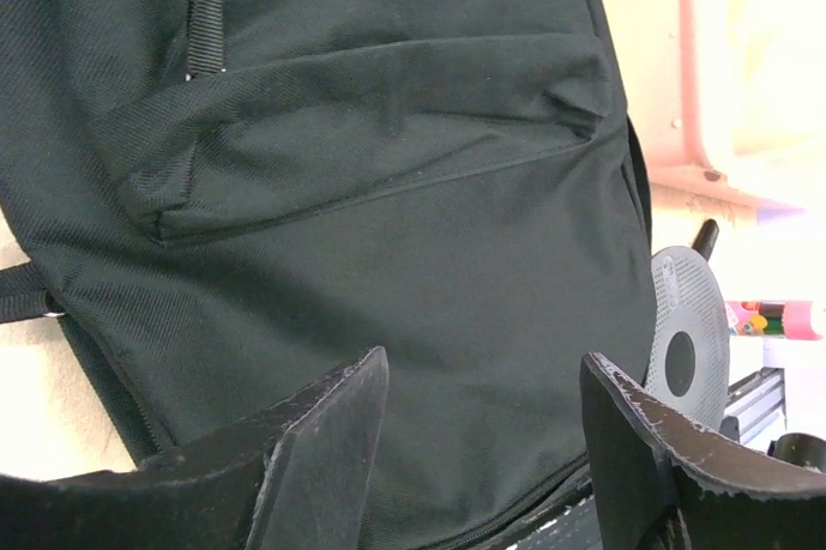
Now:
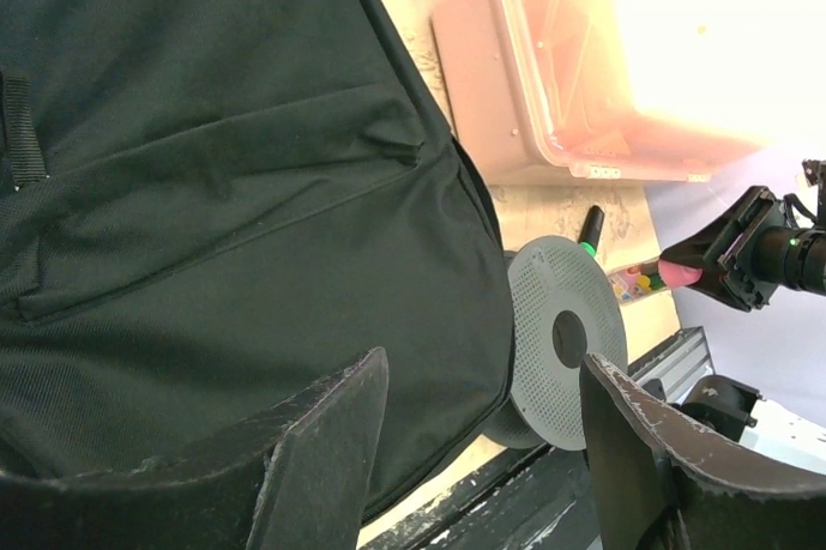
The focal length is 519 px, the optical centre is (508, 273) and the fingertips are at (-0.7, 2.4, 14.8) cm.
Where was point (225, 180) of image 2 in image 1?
[400, 114]
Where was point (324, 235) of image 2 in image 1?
[480, 200]
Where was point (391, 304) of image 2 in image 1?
[531, 294]
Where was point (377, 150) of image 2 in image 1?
[554, 113]
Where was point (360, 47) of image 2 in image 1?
out of view
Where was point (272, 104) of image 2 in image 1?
[464, 35]
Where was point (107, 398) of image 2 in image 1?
[226, 345]
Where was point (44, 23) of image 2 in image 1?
out of view
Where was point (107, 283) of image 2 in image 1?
[253, 211]
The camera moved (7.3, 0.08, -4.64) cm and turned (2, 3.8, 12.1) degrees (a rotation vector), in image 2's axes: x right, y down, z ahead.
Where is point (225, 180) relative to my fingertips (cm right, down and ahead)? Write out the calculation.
In image 1: (400, 114)
Lens distortion: small
With the camera's turn undone = (400, 114) rotated by (-2, -3.8, -12.1) degrees = (335, 161)
Disparity in x = 335 - 225 = 110 px
Pixels from centre = 335 - 508 = -173 px
Depth = (focal length * move right - pixels from centre * move ahead) / disparity = (519 * 7.3 - (-173) * (-4.64)) / 110 = (3788.7 - 802.72) / 110 = 2985.98 / 110 = 27.1 cm
Right of the camera ≈ -14.9 cm
Down from the camera ≈ -5.0 cm
From the fingertips = (right, down, depth) - fingertips = (-14.9, -5.0, 27.1) - (-0.7, 2.4, 14.8) = (-14.2, -7.4, 12.3) cm
Between the fingers? no
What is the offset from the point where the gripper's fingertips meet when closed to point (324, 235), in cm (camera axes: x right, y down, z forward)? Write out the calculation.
In image 1: (480, 200)
Lens distortion: small
With the camera's turn undone = (480, 200) rotated by (-2, -3.8, -12.1) degrees = (433, 229)
Disparity in x = 433 - 324 = 109 px
Pixels from centre = 433 - 508 = -75 px
Depth = (focal length * move right - pixels from centre * move ahead) / disparity = (519 * 7.3 - (-75) * (-4.64)) / 109 = (3788.7 - 348) / 109 = 3440.7 / 109 = 31.6 cm
Right of the camera = (x - centre x) * depth / focal length = (324 - 508) * 31.6 / 519 = -11.2 cm
Down from the camera = (y - centre y) * depth / focal length = (235 - 273) * 31.6 / 519 = -2.3 cm
From the fingertips = (right, down, depth) - fingertips = (-11.2, -2.3, 31.6) - (-0.7, 2.4, 14.8) = (-10.5, -4.7, 16.8) cm
Between the fingers? no
